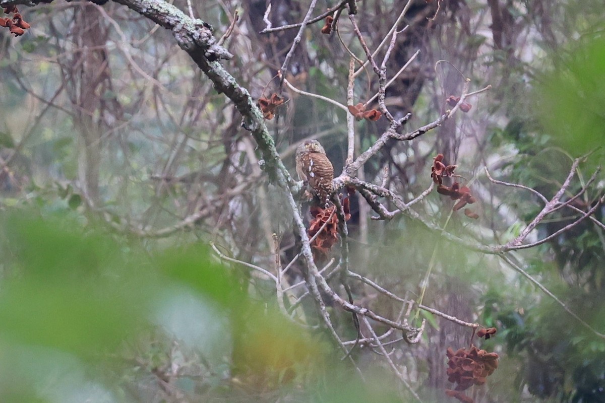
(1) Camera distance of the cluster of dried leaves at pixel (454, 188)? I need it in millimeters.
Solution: approx. 2334mm
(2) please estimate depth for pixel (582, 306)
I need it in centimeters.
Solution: approx. 294.7cm
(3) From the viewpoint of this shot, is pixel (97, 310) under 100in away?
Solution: yes
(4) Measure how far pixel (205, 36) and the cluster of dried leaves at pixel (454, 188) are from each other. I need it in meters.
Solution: approx. 0.769m
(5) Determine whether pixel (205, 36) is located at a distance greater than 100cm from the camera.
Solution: yes
